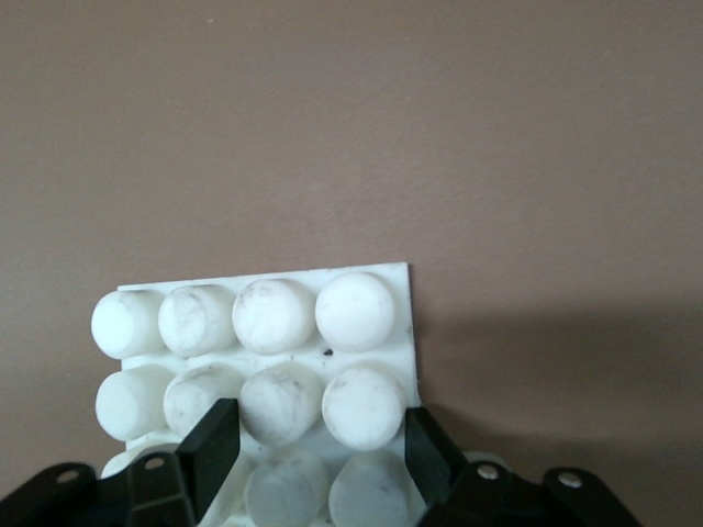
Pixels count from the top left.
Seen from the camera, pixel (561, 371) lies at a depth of 0.14 metres.
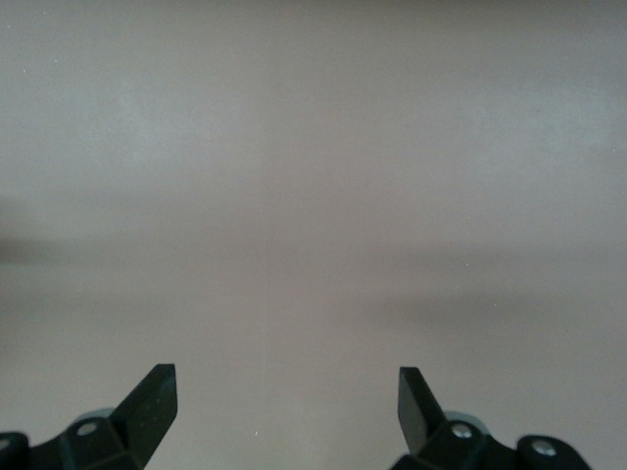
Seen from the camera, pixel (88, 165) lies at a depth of 0.53 metres.
